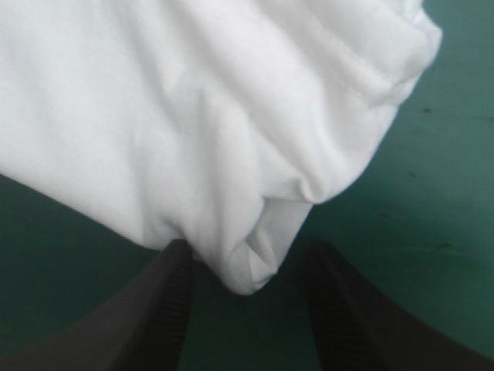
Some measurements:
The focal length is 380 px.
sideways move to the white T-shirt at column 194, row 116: 17 mm left
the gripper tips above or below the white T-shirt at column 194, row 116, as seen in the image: below
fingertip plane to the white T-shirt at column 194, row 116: 9 mm
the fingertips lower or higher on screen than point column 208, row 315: higher
